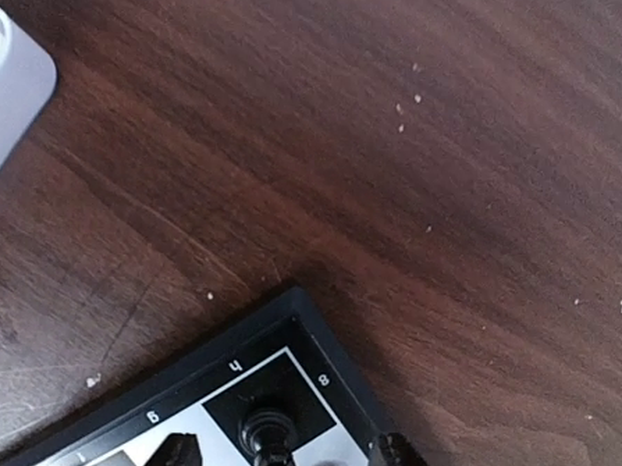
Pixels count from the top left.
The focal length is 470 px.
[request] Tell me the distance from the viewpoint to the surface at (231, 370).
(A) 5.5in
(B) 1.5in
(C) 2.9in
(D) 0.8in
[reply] A
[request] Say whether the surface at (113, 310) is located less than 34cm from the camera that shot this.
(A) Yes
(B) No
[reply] A
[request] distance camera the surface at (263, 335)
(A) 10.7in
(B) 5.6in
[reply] B
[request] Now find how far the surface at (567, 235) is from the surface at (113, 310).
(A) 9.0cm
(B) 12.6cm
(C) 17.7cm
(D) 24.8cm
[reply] C
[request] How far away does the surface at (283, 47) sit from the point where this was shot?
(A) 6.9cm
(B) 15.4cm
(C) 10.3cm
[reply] B
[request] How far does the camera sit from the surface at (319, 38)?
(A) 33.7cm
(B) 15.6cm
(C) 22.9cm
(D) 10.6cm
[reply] B
